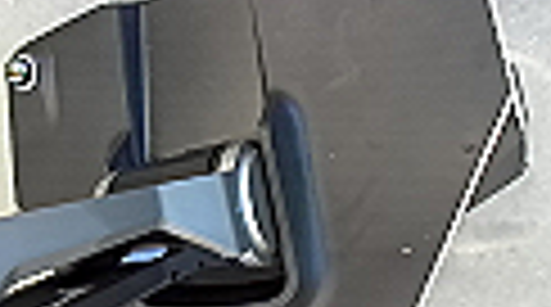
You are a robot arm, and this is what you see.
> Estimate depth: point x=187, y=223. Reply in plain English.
Approximately 31 cm.
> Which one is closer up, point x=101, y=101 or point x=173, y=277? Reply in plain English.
Point x=173, y=277.
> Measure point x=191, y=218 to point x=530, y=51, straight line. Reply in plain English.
About 56 cm, straight-line.
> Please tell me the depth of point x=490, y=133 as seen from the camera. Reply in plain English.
Estimated at 37 cm.
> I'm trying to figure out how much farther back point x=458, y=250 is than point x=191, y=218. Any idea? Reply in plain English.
My estimate is 33 cm.
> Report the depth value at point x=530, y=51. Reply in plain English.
Roughly 61 cm from the viewpoint.
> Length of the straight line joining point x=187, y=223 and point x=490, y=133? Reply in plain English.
It's about 27 cm.
